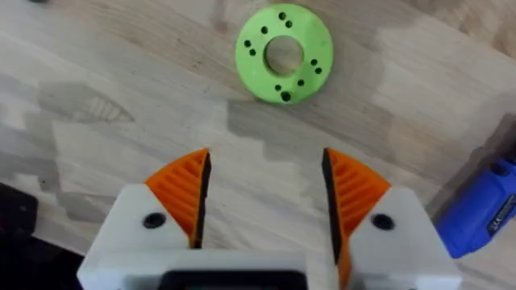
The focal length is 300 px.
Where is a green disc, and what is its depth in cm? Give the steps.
Position in the image: (287, 20)
Edge pixels: (235, 53), (332, 53)
Size in the image = 332 - 235 = 97 px
Actual size ≈ 8.7 cm
Distance from the camera = focal length * actual size / size in the image = 300 * 8.7 / 97 = 26.9 cm
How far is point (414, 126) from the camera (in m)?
0.299
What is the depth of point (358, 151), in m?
0.315
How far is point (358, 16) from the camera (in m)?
0.265
